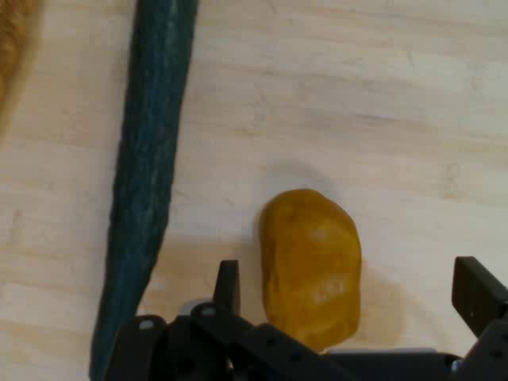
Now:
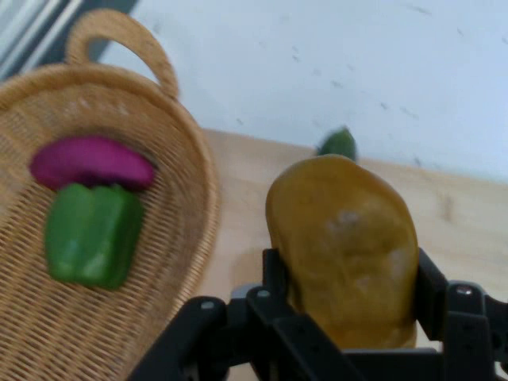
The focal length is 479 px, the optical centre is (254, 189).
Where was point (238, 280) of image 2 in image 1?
[75, 73]
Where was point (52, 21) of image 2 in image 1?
out of view
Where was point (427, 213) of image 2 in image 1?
out of view
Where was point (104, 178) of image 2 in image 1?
out of view
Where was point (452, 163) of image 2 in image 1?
out of view
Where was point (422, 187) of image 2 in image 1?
out of view
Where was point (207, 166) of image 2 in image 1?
out of view
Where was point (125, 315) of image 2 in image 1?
out of view
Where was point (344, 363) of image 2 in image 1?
on the gripper
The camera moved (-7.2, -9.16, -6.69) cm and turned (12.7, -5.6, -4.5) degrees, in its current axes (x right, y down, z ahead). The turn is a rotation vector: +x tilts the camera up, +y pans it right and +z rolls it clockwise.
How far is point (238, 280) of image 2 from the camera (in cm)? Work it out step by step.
In image 1: (75, 73)
Lens distortion: small
Corrected for the turn = (75, 73) rotated by (-12.7, 5.6, 4.5) degrees = (136, 172)
Disparity in y = 172 - 280 = -108 px
Pixels from centre = 172 - 189 = -17 px
Depth = (focal length * move down - pixels from centre * move ahead) / disparity = (479 * (-9.16) - (-17) * (-6.69)) / (-108) = (-4387.64 - 113.73) / (-108) = -4501.37 / (-108) = 41.7 cm
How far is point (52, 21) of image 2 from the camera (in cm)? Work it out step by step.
In image 1: out of view, so can't triangulate
Depth: about 57.0 cm
